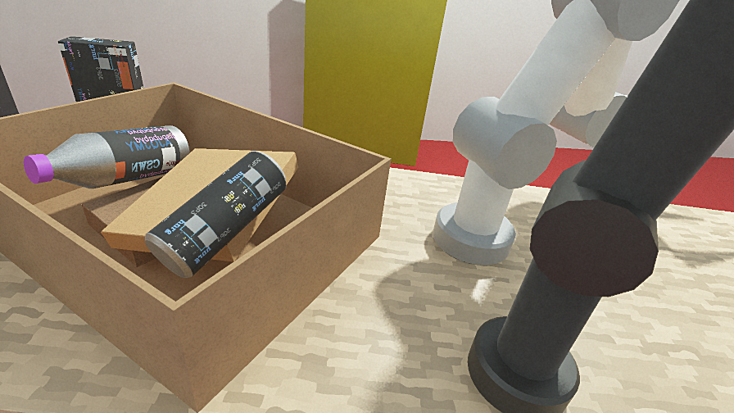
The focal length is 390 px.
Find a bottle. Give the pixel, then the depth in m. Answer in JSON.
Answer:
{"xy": [110, 156], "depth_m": 0.451}

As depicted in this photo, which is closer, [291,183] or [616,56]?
[616,56]

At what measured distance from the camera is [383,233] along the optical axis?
1.800 feet

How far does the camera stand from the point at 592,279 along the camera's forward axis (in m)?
0.26

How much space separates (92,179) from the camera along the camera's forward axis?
446 mm

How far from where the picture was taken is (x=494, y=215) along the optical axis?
492 millimetres

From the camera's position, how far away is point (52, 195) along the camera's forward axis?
52.9 centimetres

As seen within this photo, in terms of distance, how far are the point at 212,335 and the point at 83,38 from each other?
0.53 metres

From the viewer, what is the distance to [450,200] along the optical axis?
2.116 ft

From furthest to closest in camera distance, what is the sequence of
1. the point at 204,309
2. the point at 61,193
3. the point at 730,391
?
the point at 61,193 → the point at 730,391 → the point at 204,309

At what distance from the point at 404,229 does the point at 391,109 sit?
2.13 m

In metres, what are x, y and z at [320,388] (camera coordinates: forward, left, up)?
(0.345, 0.041, -0.160)

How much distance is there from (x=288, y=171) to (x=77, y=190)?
1.042ft

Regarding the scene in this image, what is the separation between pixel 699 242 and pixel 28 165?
91.4 cm

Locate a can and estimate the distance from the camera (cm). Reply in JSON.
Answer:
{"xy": [216, 214], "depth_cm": 34.5}

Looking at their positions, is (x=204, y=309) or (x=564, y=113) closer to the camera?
(x=204, y=309)

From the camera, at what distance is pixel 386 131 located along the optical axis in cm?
266.8

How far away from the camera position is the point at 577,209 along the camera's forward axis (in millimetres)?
243

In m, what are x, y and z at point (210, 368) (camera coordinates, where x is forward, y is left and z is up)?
(0.308, 0.124, -0.128)
